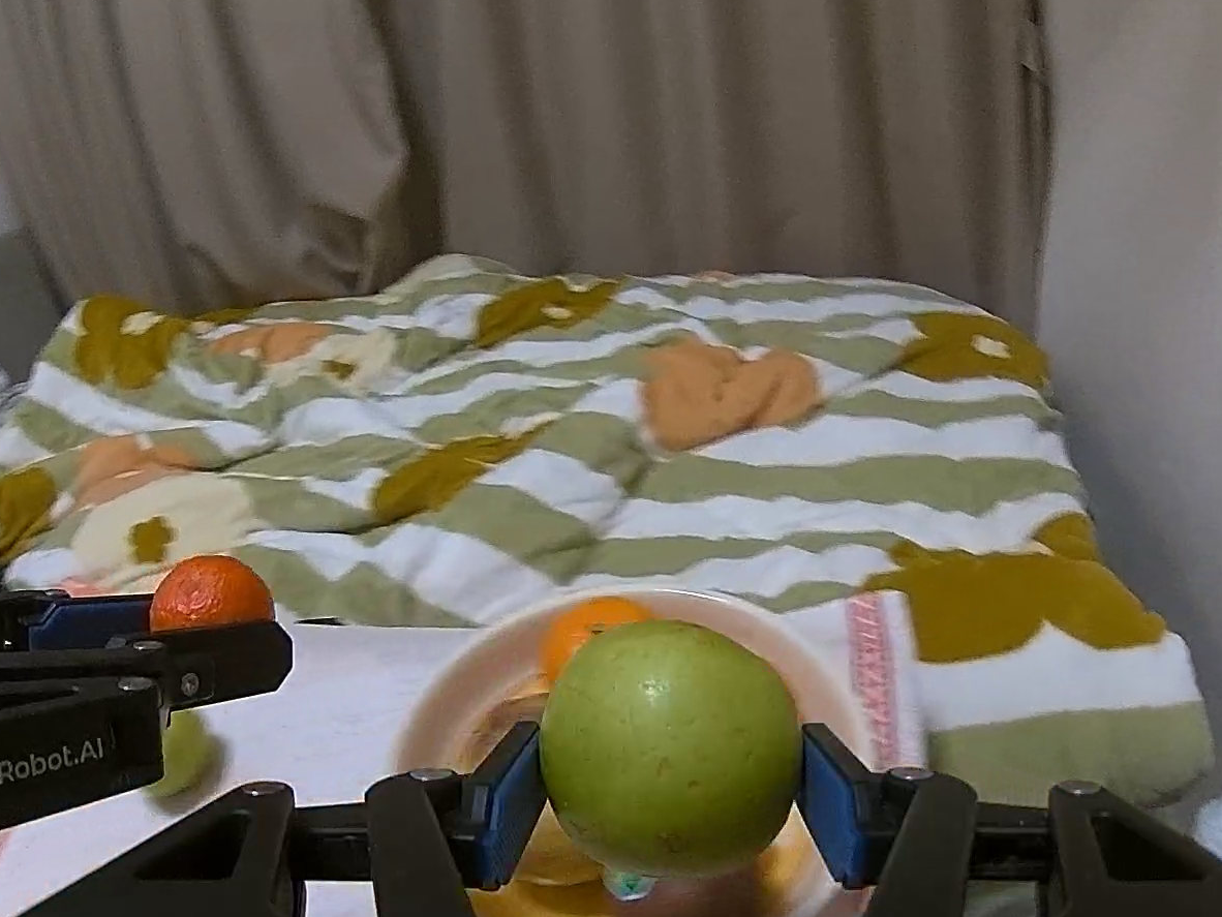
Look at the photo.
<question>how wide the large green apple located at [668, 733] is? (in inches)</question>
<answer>about 1.7 inches</answer>
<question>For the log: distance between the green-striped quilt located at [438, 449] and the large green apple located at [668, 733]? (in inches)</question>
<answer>about 32.1 inches</answer>
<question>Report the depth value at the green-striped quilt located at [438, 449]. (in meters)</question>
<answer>about 0.871 meters</answer>
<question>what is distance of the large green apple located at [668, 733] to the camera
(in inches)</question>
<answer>about 4.5 inches</answer>
